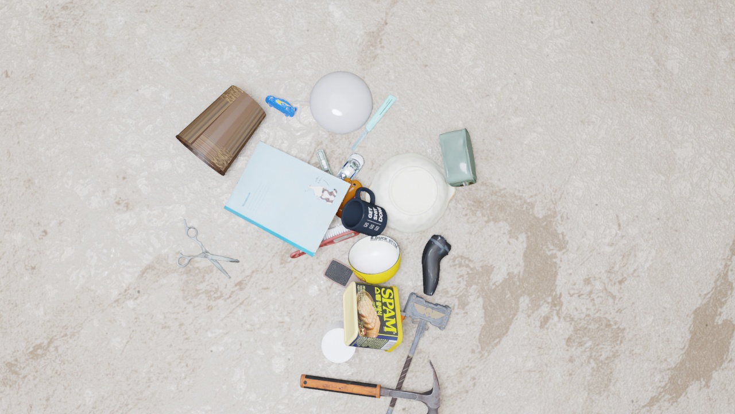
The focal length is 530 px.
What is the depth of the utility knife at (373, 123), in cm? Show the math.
Opposite edges: (394, 96), (351, 148)
Actual size across the view ≈ 16.0 cm
Size in the image = sqrt((394 - 351)^2 + (148 - 96)^2) = 67 px
Depth = focal length * actual size / size in the image = 530 * 16.0 / 67 = 126.6 cm
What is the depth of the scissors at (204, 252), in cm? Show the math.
Opposite edges: (184, 220), (239, 262)
Actual size across the view ≈ 15.8 cm
Size in the image = sqrt((239 - 184)^2 + (262 - 220)^2) = 69 px
Depth = focal length * actual size / size in the image = 530 * 15.8 / 69 = 121.4 cm
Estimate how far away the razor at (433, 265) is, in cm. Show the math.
Opposite edges: (443, 237), (423, 293)
Actual size across the view ≈ 13.6 cm
Size in the image = sqrt((443 - 423)^2 + (293 - 237)^2) = 59 px
Depth = focal length * actual size / size in the image = 530 * 13.6 / 59 = 122.2 cm
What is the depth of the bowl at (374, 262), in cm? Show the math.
Opposite edges: (347, 259), (400, 259)
Actual size across the view ≈ 11.8 cm
Size in the image = 400 - 347 = 53 px
Depth = focal length * actual size / size in the image = 530 * 11.8 / 53 = 118.0 cm
